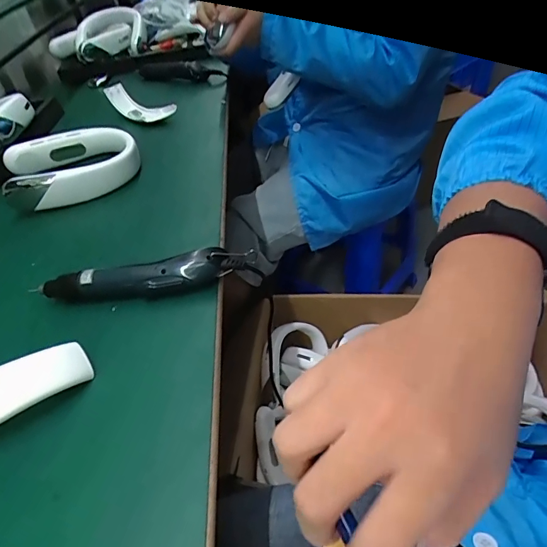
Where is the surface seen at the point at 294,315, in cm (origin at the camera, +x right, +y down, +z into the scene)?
(5.9, 11.6, 115.0)

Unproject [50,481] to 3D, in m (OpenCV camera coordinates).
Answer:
(-0.181, 0.169, 0.337)

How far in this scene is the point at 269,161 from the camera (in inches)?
44.04

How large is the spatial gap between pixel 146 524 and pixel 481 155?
1.223ft

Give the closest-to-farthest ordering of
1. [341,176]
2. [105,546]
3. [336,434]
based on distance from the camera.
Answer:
[336,434], [105,546], [341,176]

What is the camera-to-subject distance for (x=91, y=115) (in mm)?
923

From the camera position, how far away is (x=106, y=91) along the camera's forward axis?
2.858 feet

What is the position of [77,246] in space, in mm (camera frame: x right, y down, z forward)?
(-330, -46, 699)

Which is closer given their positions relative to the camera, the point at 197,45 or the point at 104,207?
the point at 104,207

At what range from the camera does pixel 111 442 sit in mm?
357

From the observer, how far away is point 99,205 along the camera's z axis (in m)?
0.699

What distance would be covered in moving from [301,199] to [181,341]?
60.0 centimetres

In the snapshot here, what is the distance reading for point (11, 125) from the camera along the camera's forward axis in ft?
2.449

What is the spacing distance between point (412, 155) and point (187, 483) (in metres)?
0.942

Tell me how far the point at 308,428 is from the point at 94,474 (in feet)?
0.811

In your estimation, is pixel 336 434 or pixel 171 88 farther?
pixel 171 88

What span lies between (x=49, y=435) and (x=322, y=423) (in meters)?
0.291

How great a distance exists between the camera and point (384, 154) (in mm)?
946

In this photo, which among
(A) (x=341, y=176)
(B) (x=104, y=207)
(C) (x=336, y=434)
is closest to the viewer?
(C) (x=336, y=434)

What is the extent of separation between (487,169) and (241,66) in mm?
824

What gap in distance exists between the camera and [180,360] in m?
0.413

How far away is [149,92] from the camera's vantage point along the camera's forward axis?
108.2cm
